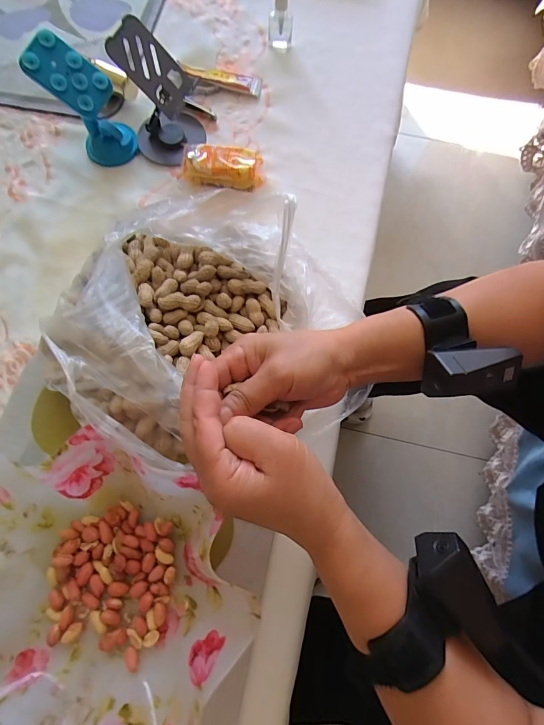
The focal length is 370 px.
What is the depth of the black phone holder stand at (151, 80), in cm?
40.8
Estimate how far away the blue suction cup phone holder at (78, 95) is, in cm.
40.8
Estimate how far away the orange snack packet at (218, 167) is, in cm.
43.3
